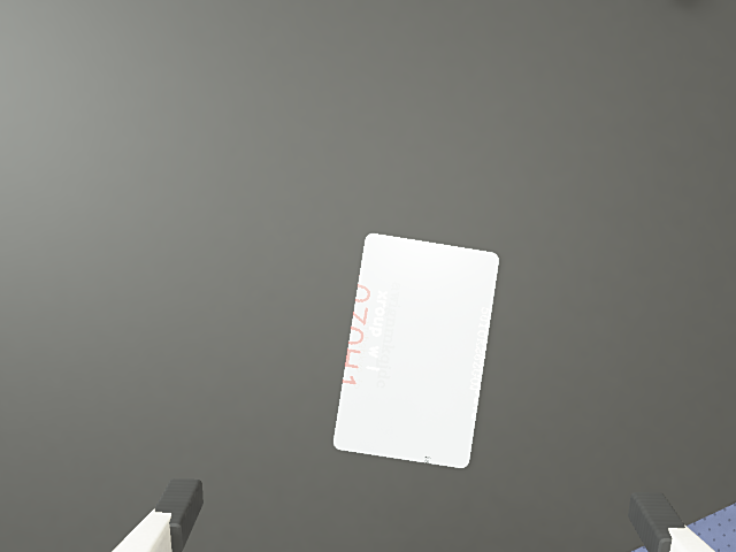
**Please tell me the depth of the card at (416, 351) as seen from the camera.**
10.0 in.

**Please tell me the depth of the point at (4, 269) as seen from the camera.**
9.9 in.

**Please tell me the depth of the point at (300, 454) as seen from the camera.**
9.9 in.

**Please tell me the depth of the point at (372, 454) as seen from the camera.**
9.9 in.

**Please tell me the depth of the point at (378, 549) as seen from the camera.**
9.8 in.

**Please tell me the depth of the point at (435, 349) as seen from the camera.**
10.0 in.

